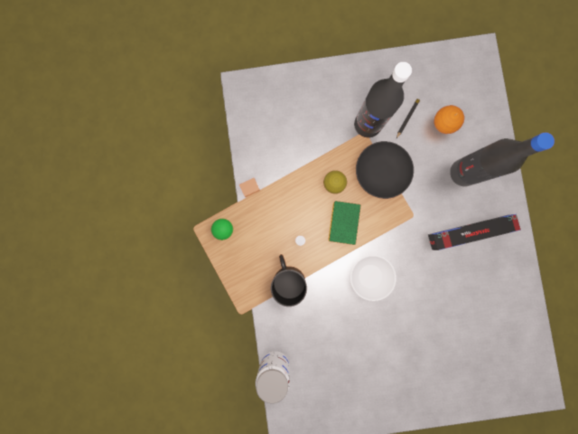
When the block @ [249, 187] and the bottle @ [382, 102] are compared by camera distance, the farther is the block.
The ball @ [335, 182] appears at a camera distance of 873 mm.
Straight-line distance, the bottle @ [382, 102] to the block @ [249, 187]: 384 mm.
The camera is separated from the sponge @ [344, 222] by 894 mm.
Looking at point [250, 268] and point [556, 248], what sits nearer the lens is point [250, 268].
